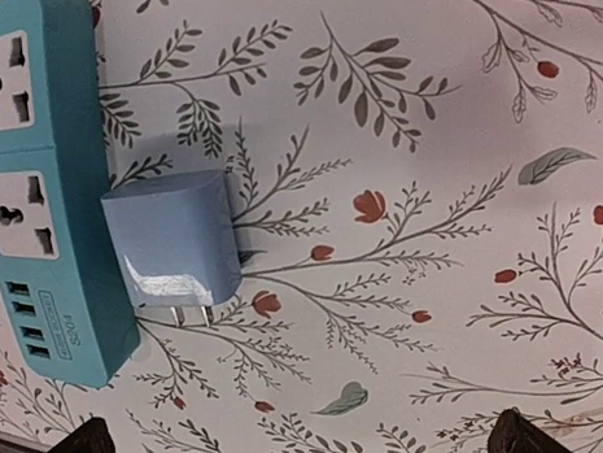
Prompt: x, y, z in centimeters of the teal power strip relative to the camera (x right, y down, z forward)?
Response: (-9.1, -4.6, 12.6)

